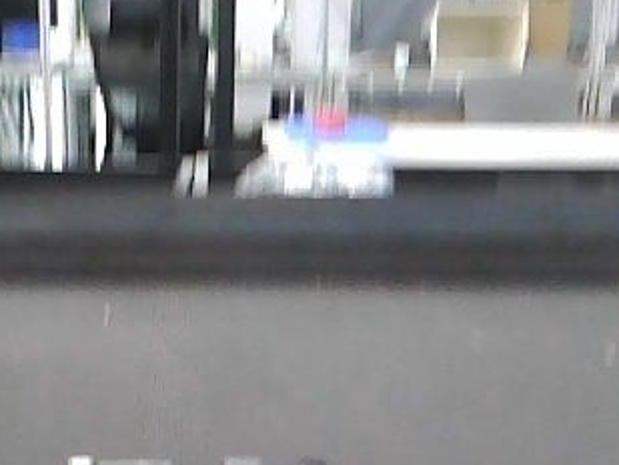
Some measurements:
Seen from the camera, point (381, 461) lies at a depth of 57.5 cm.
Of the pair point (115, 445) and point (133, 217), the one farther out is point (133, 217).
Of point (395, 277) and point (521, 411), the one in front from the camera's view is point (521, 411).
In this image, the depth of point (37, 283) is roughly 90.0 cm.
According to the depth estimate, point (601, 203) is 101.4 cm from the camera.
